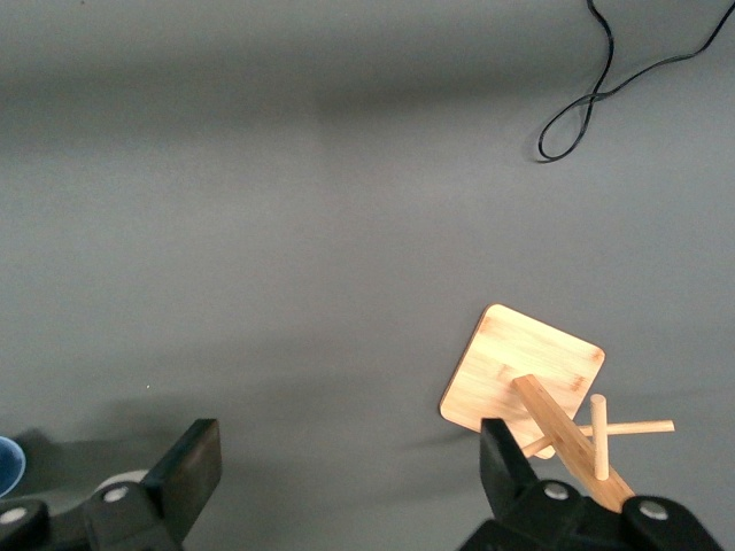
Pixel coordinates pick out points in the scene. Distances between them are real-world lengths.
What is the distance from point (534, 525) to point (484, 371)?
1.562 ft

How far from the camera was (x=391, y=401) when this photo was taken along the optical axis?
573 millimetres

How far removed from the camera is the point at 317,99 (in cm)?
52.1

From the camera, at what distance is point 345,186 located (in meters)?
0.535

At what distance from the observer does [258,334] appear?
564mm

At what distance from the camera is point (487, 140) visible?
0.523 meters

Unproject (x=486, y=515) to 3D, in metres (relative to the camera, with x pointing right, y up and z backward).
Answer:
(0.156, -0.322, -0.594)

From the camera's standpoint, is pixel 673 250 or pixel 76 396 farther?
pixel 76 396

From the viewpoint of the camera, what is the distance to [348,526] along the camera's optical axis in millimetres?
600

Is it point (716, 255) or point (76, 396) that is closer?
point (716, 255)

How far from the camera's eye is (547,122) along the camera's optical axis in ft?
1.703

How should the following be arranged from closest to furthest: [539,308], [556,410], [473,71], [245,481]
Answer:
[556,410], [473,71], [539,308], [245,481]

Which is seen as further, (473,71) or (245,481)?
(245,481)

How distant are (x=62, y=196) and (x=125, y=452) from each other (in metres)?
0.343

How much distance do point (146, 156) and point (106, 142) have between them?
51 millimetres

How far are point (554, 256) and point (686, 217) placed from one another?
0.537 ft

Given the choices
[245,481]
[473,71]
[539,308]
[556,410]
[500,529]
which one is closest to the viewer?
[500,529]

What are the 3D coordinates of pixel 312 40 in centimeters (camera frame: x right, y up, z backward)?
(-6.7, 27.4, -51.2)

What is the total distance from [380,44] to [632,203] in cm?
35.3

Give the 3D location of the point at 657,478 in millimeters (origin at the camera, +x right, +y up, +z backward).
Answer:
(378, -265, -580)

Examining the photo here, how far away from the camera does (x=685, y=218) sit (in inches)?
20.90

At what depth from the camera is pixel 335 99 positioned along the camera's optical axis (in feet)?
1.708

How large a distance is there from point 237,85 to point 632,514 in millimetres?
551
